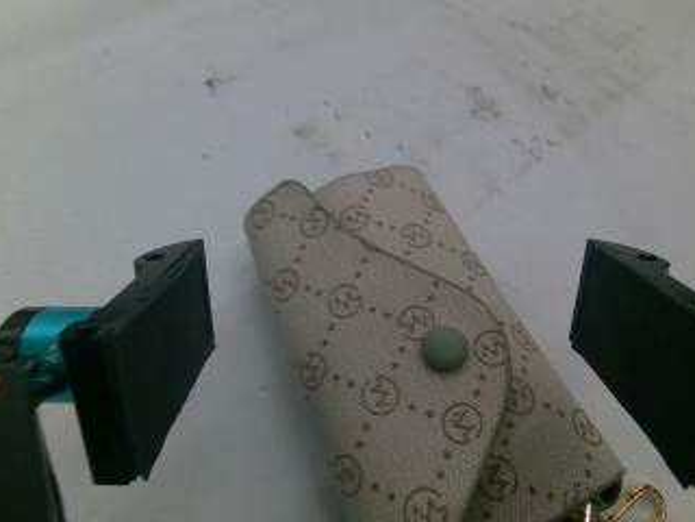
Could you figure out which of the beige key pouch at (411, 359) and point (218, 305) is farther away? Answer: point (218, 305)
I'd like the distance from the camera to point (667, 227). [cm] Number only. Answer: 16
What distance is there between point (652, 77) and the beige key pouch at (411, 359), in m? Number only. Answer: 0.19
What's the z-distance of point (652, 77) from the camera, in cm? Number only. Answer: 21
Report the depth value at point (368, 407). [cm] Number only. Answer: 10
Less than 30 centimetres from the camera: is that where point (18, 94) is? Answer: yes
